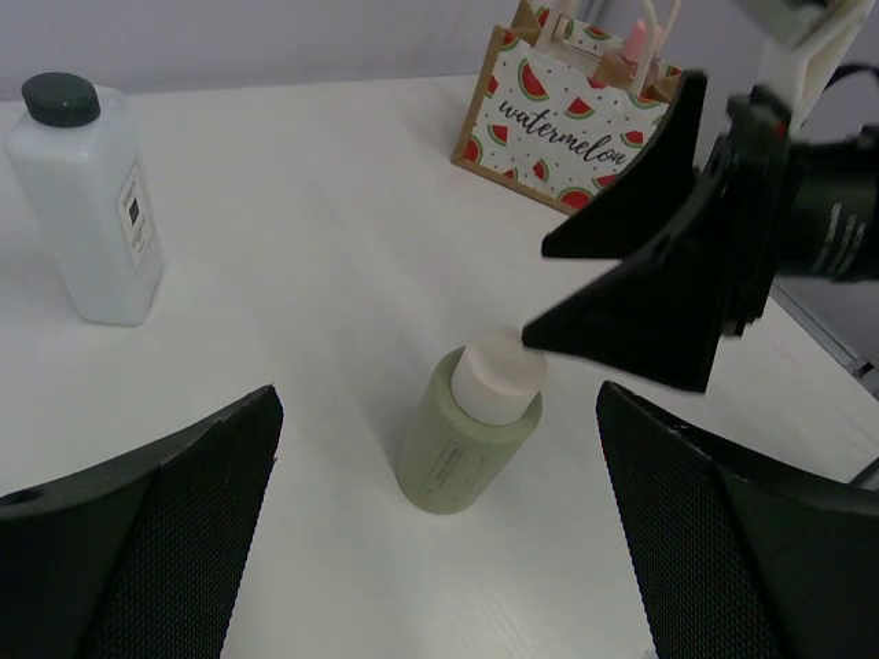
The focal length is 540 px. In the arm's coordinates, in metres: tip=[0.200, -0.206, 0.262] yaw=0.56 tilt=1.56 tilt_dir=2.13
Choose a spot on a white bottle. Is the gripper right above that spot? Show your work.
White bottle: pixel (72, 147)
Spot straight below the gripper: (348, 598)
Gap right in the picture ~ -0.182 m
Gap up in the picture ~ 0.177 m
Picture right, in the arm's axes = (cos(yaw), sin(yaw)) = (cos(0.56), sin(0.56)) = (0.847, 0.531)
Picture up, in the arm's axes = (-sin(yaw), cos(yaw)) = (-0.531, 0.847)
Move = gap right * picture right + gap up * picture up = -0.182 * (0.847, 0.531) + 0.177 * (-0.531, 0.847) = (-0.248, 0.053) m
Goal = tip + move = (0.200, -0.206) + (-0.248, 0.053) = (-0.048, -0.153) m
Length of the move = sqrt((-0.248)**2 + 0.053**2) = 0.254 m
Lined up (within 0.02 m)? 0.254 >= 0.02, so no
